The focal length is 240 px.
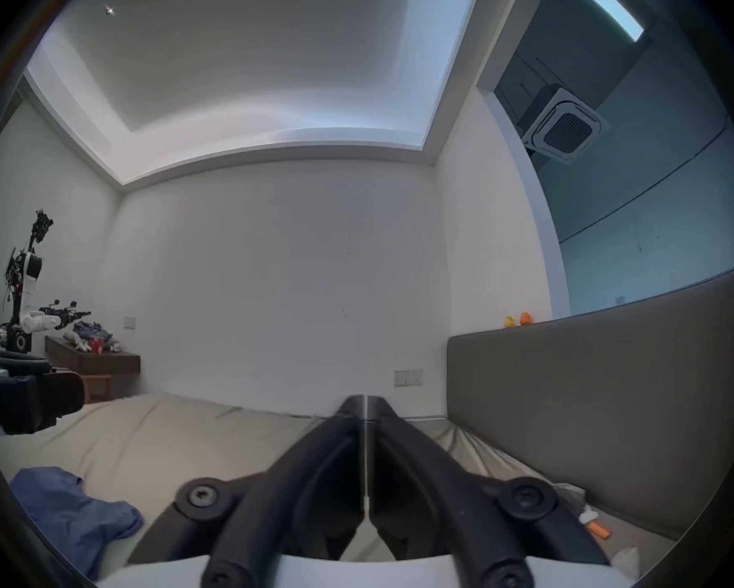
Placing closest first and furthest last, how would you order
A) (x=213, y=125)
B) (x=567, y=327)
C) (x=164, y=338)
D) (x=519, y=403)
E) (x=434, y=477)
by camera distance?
(x=434, y=477) < (x=567, y=327) < (x=519, y=403) < (x=164, y=338) < (x=213, y=125)

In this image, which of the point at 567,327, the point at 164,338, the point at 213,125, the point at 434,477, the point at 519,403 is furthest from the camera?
the point at 213,125

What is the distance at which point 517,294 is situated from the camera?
81.0cm

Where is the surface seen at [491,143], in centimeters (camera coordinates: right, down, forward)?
(62.9, -76.4, 92.8)

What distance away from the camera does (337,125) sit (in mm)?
1640

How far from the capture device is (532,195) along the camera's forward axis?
760 mm

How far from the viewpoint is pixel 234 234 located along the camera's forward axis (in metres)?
1.521

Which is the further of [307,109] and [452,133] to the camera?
[307,109]

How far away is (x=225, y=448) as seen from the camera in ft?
2.438

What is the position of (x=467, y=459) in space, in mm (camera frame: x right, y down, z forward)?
(430, 702, 782)

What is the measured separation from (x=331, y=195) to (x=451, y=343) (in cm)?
132.7

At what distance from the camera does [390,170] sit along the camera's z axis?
1754 mm

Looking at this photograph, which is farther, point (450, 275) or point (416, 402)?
point (450, 275)

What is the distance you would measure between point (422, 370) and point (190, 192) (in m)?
2.381

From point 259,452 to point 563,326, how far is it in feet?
3.925

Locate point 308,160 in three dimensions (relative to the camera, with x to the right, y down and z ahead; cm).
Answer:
(-48.8, -111.5, 173.2)

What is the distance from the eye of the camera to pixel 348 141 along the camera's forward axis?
1.564 meters

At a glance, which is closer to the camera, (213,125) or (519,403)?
(519,403)

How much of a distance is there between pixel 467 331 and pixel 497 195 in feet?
2.405

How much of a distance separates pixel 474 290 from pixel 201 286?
5.783ft

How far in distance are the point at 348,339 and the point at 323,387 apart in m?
0.330

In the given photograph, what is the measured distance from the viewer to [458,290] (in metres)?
1.374

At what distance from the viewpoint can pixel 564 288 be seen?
26.07 inches
